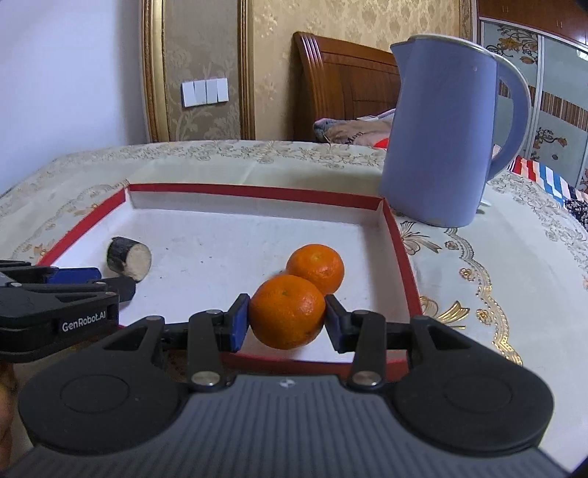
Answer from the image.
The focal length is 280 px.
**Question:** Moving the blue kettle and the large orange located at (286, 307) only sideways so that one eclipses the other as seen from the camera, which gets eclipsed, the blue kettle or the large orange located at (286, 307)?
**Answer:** the blue kettle

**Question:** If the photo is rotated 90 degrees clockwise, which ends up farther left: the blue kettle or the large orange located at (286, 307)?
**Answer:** the large orange

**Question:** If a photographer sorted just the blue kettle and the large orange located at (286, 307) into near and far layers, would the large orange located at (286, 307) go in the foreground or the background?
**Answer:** the foreground

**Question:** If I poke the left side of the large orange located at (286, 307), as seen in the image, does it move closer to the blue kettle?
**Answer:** yes

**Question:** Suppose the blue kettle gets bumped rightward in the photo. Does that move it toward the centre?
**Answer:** no

